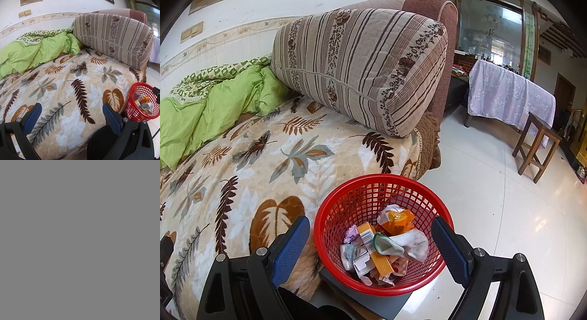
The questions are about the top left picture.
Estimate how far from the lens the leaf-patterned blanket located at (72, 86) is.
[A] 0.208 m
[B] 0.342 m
B

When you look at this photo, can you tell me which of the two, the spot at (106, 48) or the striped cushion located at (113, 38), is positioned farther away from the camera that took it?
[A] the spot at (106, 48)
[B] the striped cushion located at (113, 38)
A

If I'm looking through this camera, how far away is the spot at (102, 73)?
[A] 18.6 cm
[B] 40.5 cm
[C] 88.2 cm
B

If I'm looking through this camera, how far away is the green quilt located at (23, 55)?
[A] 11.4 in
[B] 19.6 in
B

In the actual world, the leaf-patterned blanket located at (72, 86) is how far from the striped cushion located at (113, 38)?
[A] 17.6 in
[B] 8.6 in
A

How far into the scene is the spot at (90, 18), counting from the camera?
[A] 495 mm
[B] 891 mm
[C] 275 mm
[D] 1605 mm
A

